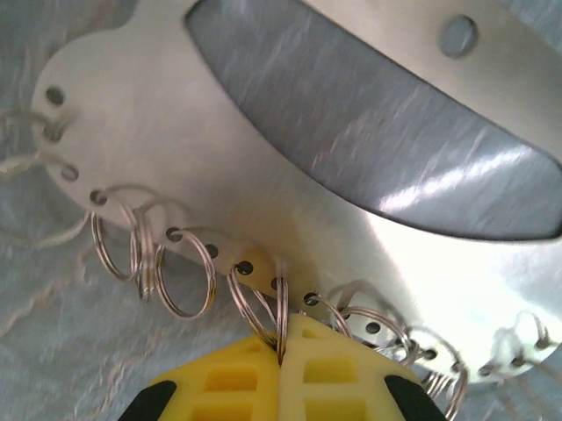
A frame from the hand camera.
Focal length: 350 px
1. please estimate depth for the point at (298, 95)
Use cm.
7.8
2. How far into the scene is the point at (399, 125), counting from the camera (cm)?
8.0
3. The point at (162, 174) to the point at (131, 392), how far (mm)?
77
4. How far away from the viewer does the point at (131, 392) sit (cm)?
11.3
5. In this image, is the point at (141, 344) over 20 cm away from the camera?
No
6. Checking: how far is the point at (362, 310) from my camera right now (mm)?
96
